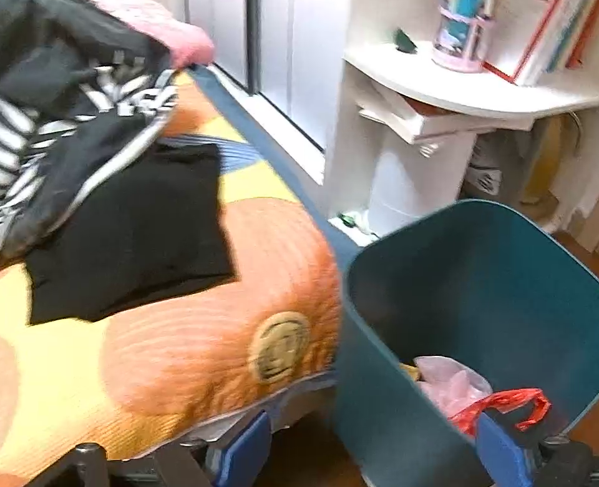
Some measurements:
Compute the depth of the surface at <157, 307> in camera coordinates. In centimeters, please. 40.7
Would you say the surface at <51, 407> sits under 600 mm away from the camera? Yes
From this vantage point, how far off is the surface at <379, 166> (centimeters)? 90.2
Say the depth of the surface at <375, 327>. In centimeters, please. 47.6
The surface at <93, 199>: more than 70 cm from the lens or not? No
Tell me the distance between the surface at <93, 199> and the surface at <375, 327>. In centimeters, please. 32.0
